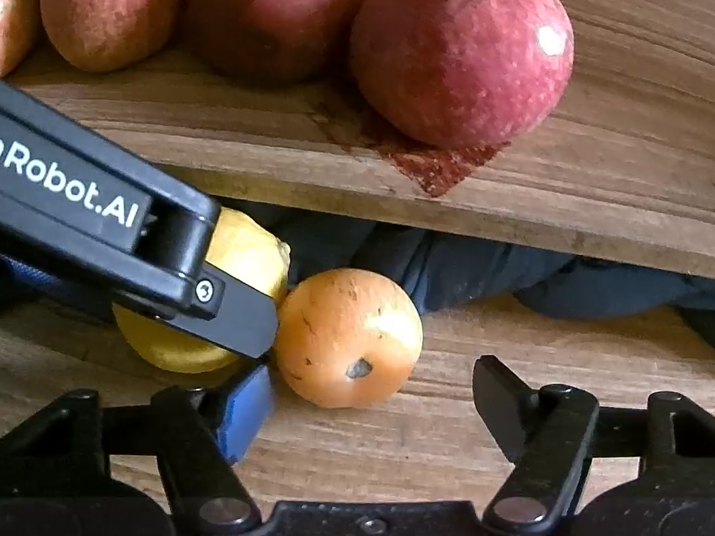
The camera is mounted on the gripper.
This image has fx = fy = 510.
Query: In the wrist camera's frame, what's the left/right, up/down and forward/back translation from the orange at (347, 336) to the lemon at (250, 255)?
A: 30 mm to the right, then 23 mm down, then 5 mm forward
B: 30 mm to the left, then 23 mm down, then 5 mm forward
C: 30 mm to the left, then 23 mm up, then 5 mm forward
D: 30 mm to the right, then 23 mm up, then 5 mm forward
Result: C
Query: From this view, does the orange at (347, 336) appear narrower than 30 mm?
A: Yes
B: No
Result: B
